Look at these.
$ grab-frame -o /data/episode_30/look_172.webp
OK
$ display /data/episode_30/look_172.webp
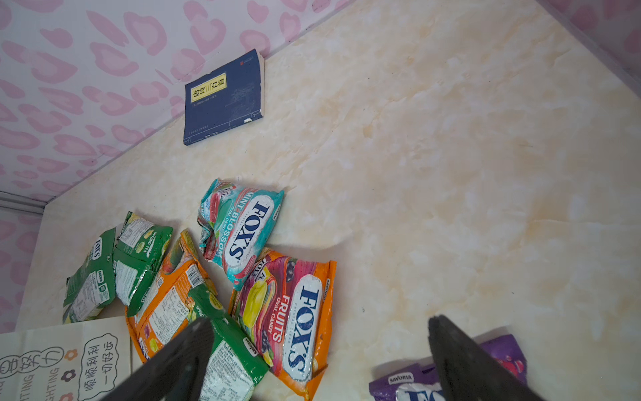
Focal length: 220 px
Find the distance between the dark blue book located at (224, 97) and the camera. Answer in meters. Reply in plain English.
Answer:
0.44 m from the camera.
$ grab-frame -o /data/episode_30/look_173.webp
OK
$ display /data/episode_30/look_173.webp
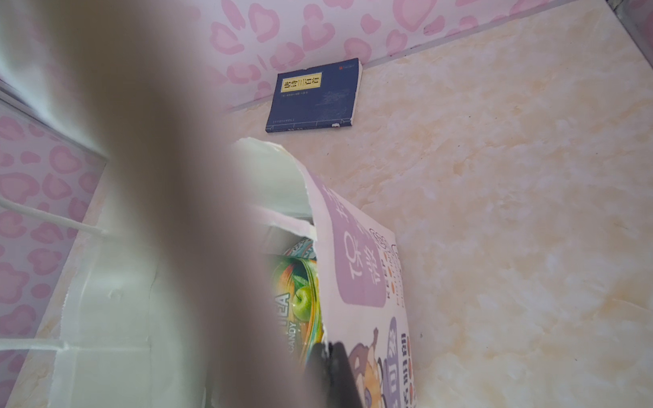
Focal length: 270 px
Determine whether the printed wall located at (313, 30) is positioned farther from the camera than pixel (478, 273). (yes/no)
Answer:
Yes.
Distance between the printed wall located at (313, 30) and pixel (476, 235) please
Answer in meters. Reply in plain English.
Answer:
That's roughly 0.43 m.
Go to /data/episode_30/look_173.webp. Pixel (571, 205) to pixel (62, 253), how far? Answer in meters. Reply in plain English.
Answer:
Looks like 1.06 m.
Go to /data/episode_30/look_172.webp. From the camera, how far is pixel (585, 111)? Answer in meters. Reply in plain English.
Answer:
Approximately 0.23 m.
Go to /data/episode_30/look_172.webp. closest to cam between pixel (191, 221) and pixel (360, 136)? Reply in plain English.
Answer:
Closer: pixel (360, 136)
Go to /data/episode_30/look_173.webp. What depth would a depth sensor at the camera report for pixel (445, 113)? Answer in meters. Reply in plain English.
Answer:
About 0.42 m from the camera.
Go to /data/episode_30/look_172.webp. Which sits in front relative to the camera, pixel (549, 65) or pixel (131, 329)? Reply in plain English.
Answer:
Pretty sure it's pixel (549, 65).
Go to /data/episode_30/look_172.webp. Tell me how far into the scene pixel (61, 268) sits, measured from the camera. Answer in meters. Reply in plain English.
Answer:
Approximately 0.51 m.
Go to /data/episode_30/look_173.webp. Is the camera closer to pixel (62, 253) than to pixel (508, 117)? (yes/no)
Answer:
No.
